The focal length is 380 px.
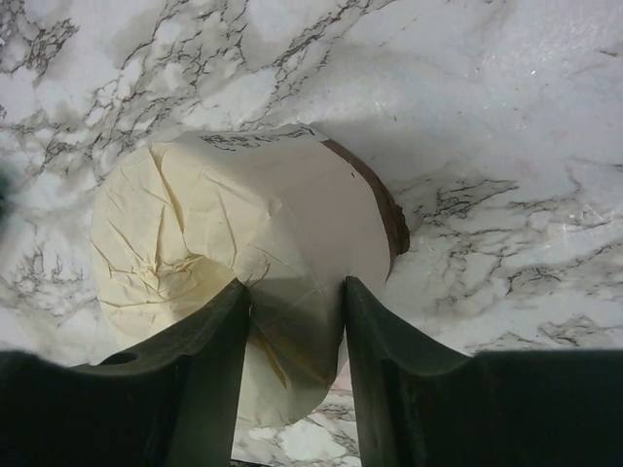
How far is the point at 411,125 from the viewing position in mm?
201

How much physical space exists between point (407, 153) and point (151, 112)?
7.10 inches

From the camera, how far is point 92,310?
1.201 feet

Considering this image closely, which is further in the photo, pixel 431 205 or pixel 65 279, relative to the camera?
pixel 65 279

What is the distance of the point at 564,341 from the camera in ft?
0.666

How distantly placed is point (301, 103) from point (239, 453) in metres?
0.305

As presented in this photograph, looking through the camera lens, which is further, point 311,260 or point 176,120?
point 176,120

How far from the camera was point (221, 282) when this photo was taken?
15.2 cm

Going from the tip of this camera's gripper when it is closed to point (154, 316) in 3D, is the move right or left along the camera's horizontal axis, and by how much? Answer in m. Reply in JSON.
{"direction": "left", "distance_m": 0.057}

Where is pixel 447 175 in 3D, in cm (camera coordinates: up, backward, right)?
(3.2, -20.2, 7.0)

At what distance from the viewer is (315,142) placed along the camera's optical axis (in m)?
0.190

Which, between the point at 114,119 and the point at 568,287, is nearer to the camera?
the point at 568,287

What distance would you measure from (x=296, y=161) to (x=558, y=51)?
0.128 meters

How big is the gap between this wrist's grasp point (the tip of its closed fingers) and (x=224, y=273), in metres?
0.029

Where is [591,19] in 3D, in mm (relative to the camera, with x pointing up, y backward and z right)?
(91, -160, 117)

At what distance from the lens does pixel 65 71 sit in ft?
0.943

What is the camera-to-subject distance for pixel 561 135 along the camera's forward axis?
0.578 feet

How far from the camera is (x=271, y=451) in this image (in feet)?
1.065

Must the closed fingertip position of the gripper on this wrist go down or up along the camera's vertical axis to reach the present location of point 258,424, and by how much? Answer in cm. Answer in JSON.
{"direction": "down", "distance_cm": 5.3}

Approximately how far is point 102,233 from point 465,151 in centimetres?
17.2

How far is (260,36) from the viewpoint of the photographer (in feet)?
0.719

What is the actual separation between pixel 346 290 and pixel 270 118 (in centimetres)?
13.8

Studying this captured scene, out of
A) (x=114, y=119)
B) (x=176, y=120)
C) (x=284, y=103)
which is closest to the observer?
(x=284, y=103)

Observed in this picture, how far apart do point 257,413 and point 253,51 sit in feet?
0.634

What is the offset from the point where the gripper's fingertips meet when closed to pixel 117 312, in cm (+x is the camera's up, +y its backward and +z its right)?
(-1.2, -0.8, -7.5)

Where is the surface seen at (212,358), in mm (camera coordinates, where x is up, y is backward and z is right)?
(-28, -85, -23)

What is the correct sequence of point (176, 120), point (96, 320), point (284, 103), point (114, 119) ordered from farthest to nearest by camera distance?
1. point (96, 320)
2. point (114, 119)
3. point (176, 120)
4. point (284, 103)
